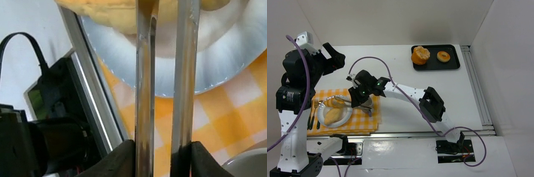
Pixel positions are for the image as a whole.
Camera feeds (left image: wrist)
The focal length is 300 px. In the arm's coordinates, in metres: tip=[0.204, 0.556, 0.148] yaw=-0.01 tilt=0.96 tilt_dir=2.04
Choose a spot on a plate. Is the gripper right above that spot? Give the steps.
Plate: at (257, 13)
Where the gripper would land: (162, 146)
Error right in the picture: about 0.020 m
Error up in the picture: about 0.081 m
Picture right, in the arm's axes = (cos(yaw), sin(yaw)) = (cos(-0.01), sin(-0.01)) = (1.000, -0.010)
Picture up, in the arm's axes = (-sin(yaw), cos(yaw)) = (0.010, 1.000)
Move = error right * picture right + error up * picture up = 0.020 * (1.000, -0.010) + 0.081 * (0.010, 1.000) = (0.021, 0.081) m
New position = tip + move = (0.204, 0.556) + (0.021, 0.081) = (0.225, 0.637) m
Length of the move = sqrt(0.021^2 + 0.081^2) = 0.084 m
Lined up (within 0.02 m)? 0.084 >= 0.02, so no
